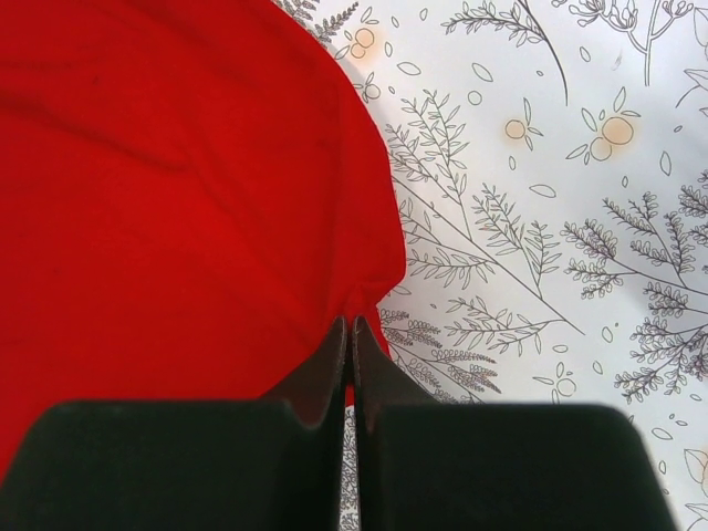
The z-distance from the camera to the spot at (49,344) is 220 millimeters.
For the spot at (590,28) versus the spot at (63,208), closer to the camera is the spot at (590,28).
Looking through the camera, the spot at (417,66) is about 192 millimeters away.
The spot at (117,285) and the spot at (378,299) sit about 130 millimeters from each other.
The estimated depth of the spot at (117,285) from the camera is 213 millimeters.
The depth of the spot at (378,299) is 185 millimeters.
